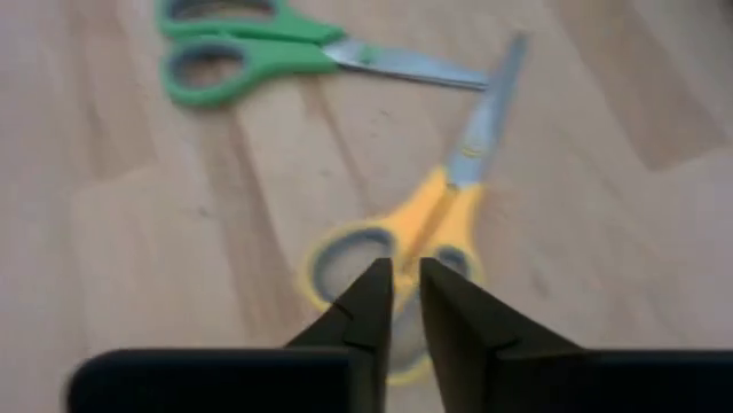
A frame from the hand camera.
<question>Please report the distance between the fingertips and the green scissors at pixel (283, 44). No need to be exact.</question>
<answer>14 cm.</answer>
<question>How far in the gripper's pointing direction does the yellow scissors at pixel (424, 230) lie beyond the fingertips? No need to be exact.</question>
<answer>6 cm.</answer>
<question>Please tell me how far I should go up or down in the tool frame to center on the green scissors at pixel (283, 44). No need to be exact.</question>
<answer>Up: 7 cm.</answer>
